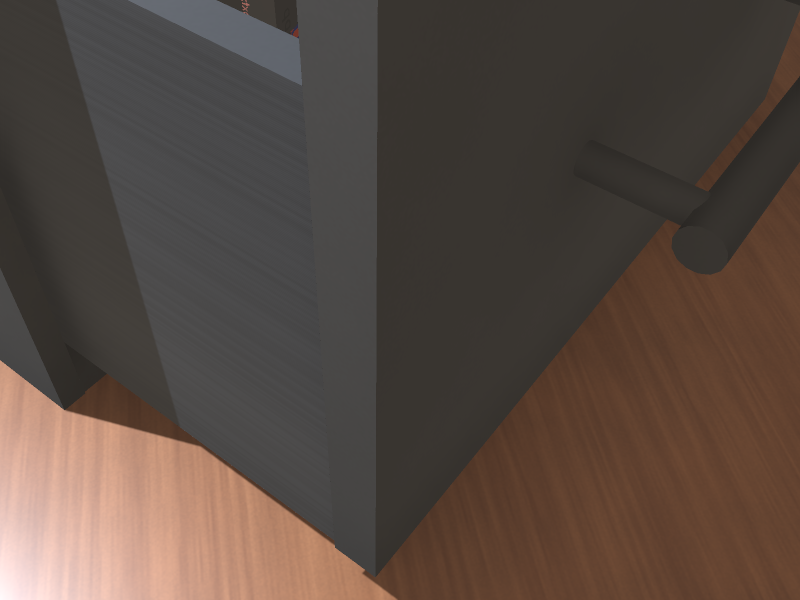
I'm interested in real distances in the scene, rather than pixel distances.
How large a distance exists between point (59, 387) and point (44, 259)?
3.8 centimetres

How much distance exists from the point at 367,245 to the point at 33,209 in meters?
0.111

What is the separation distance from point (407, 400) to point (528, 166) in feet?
0.156

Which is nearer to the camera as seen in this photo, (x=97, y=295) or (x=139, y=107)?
(x=139, y=107)

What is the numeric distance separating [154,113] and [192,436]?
117mm

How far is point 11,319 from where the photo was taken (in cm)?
22.2

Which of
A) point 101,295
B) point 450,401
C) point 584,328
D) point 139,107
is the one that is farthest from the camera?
point 584,328

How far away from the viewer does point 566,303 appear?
23.0 centimetres

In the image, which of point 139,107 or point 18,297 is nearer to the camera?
point 139,107

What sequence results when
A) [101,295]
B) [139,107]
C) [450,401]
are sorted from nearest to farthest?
1. [139,107]
2. [450,401]
3. [101,295]

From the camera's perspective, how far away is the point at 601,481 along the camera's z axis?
0.766ft

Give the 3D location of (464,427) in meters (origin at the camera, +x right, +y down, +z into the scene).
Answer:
(0.015, 0.029, 0.207)

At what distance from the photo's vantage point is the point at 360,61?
0.104 metres

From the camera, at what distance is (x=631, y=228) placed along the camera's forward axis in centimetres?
25.1

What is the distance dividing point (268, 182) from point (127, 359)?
0.108 meters

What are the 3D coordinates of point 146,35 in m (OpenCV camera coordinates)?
(-0.037, -0.039, 0.132)

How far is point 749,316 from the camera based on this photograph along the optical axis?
27.2cm

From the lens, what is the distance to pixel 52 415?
0.798 feet

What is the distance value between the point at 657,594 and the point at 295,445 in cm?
9.4

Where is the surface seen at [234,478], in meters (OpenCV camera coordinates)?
(-0.043, 0.046, 0.232)

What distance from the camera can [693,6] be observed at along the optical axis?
7.74 inches

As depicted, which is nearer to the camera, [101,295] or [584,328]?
[101,295]

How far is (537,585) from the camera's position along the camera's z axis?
8.45 inches
